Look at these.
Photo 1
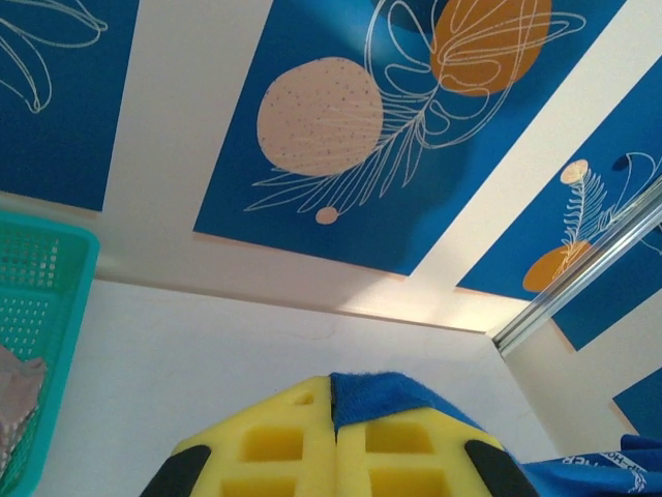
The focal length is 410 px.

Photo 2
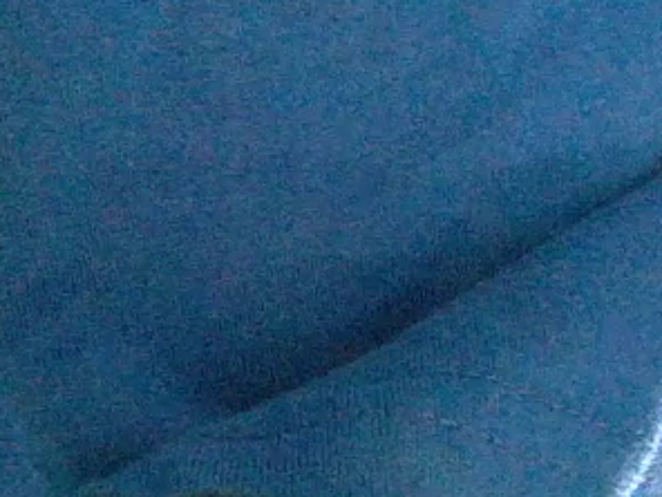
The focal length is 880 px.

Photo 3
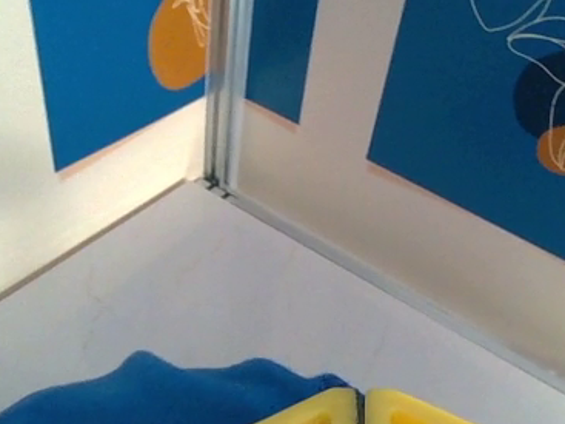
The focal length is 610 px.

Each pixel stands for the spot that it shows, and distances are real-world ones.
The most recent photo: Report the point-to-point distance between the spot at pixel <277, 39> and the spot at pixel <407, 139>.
0.218 metres
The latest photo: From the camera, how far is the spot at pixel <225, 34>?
0.813 metres
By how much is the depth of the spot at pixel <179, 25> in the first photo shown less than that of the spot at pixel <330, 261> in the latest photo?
0.400 metres
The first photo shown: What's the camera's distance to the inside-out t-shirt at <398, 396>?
0.080 metres
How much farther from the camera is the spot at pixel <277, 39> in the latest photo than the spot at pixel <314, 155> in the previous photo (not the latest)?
0.681 metres
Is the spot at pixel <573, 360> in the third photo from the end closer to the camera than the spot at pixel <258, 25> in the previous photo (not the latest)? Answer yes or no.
no
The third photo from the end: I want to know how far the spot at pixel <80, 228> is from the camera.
0.541 metres
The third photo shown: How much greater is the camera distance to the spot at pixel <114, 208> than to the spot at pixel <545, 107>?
0.210 metres
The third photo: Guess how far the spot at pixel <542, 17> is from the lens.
0.580 metres
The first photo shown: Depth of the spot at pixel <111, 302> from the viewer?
0.603 metres
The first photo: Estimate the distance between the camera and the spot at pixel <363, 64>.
0.500 metres
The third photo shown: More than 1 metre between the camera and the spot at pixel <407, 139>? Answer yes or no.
no
